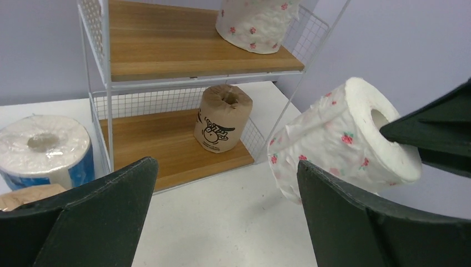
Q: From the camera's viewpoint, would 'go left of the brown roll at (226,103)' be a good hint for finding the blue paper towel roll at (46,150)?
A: yes
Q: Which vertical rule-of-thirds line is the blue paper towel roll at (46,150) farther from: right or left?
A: right
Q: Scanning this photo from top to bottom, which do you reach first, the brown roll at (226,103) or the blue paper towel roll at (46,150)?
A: the brown roll
